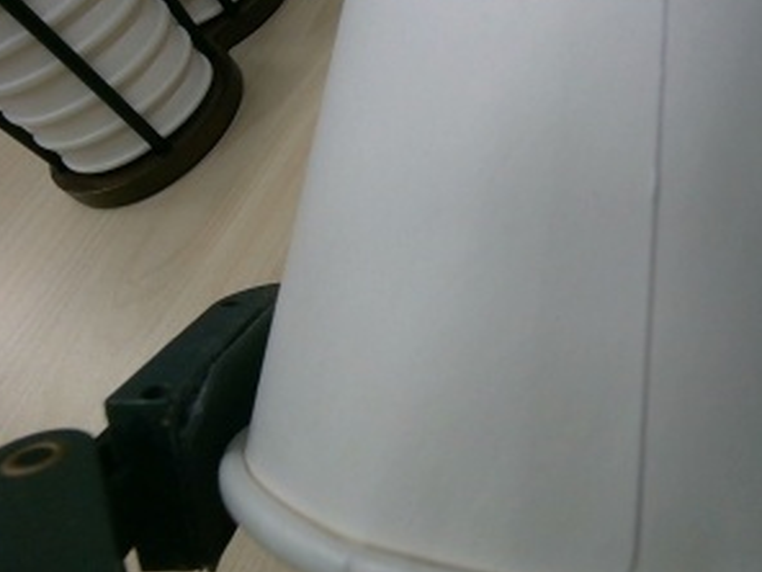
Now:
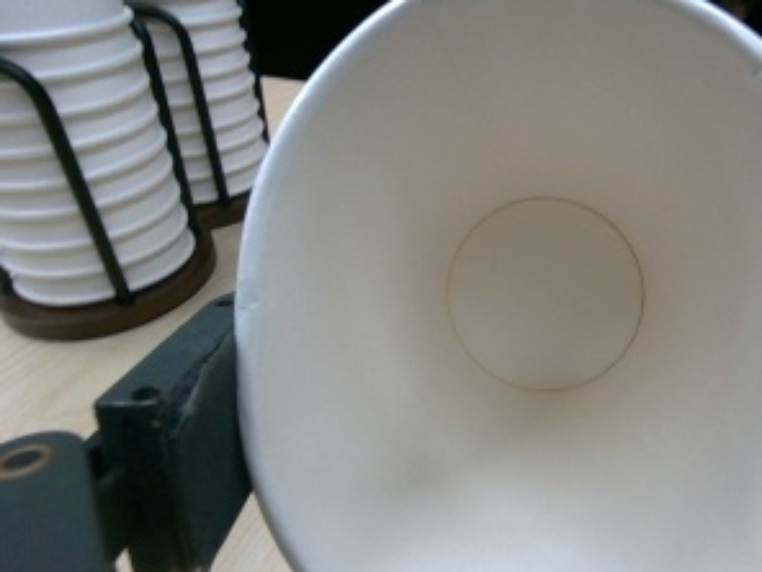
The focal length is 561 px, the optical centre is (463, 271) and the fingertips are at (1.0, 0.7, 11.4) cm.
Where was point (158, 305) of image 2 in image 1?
[196, 145]
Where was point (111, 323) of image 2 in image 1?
[159, 174]
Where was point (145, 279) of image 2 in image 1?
[172, 121]
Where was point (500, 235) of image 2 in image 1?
out of view
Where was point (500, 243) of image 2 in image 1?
out of view
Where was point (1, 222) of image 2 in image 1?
[7, 100]
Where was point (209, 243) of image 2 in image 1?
[229, 62]
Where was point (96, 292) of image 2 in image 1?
[132, 148]
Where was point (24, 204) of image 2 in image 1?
[11, 73]
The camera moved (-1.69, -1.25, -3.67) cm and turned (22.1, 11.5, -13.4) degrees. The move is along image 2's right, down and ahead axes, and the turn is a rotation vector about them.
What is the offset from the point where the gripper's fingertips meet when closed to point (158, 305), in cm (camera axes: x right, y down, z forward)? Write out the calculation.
In image 1: (196, 145)
Lens distortion: small
With the camera's turn undone = (196, 145) rotated by (-22.1, -11.5, 13.4) degrees = (70, 283)
Shift in x = 70 - 158 = -88 px
Pixels from centre = 70 - 463 = -393 px
Depth = (focal length * move right - pixels from centre * move ahead) / shift = (561 * (-1.69) - (-393) * (-3.67)) / (-88) = (-948.09 - 1442.31) / (-88) = -2390.4 / (-88) = 27.2 cm
Right of the camera = (x - centre x) * depth / focal length = (158 - 463) * 27.2 / 561 = -14.8 cm
Down from the camera = (y - centre y) * depth / focal length = (305 - 271) * 27.2 / 561 = 1.6 cm
Offset = (right, down, depth) - fingertips = (-14.8, 1.6, 27.2) - (1.0, 0.7, 11.4) = (-15.8, 0.9, 15.8) cm
Is that point where the fingertips would close? no
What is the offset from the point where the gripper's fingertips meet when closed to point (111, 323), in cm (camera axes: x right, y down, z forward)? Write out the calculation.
In image 1: (159, 174)
Lens distortion: small
With the camera's turn undone = (159, 174) rotated by (-22.1, -11.5, 13.4) degrees = (11, 302)
Shift in x = 11 - 111 = -100 px
Pixels from centre = 11 - 463 = -452 px
Depth = (focal length * move right - pixels from centre * move ahead) / shift = (561 * (-1.69) - (-452) * (-3.67)) / (-100) = (-948.09 - 1658.84) / (-100) = -2606.93 / (-100) = 26.1 cm
Right of the camera = (x - centre x) * depth / focal length = (111 - 463) * 26.1 / 561 = -16.4 cm
Down from the camera = (y - centre y) * depth / focal length = (323 - 271) * 26.1 / 561 = 2.4 cm
Offset = (right, down, depth) - fingertips = (-16.4, 2.4, 26.1) - (1.0, 0.7, 11.4) = (-17.4, 1.7, 14.7) cm
Is that point where the fingertips would close? no
